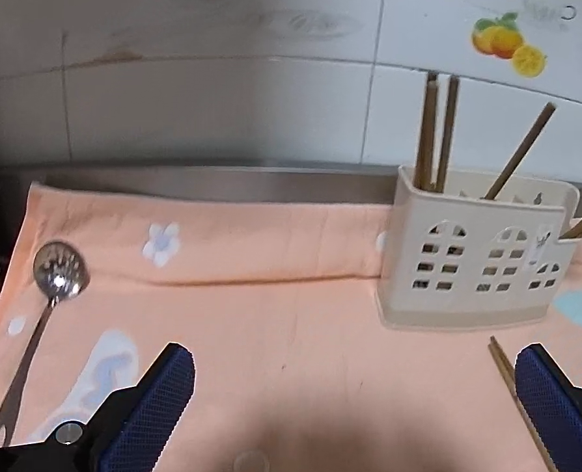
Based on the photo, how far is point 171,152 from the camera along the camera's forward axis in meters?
0.406

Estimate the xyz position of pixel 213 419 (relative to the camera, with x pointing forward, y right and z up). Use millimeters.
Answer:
(273, -61, -135)

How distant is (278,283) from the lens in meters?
0.416

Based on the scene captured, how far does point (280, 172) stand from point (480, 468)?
31.6 centimetres

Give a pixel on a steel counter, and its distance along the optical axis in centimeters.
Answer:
(220,178), 39.4 centimeters

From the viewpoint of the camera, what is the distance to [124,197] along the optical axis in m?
0.389

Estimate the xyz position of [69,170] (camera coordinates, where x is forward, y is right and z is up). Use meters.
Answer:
(0.389, -0.246, 0.070)

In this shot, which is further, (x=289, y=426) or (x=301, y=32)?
(x=301, y=32)

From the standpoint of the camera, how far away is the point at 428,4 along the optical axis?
1.083ft

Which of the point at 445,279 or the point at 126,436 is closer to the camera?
the point at 126,436

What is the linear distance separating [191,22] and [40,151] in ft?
0.752

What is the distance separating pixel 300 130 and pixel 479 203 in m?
0.195

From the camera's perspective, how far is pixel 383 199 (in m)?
0.405

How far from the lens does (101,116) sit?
1.254ft

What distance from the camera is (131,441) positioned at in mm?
75

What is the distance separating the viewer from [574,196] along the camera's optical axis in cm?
33.3

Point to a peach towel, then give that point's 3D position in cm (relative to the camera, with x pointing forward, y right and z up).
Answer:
(286, 334), at (35.4, -0.6, -8.8)

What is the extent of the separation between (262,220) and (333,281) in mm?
100

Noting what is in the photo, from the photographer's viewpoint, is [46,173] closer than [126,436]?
No
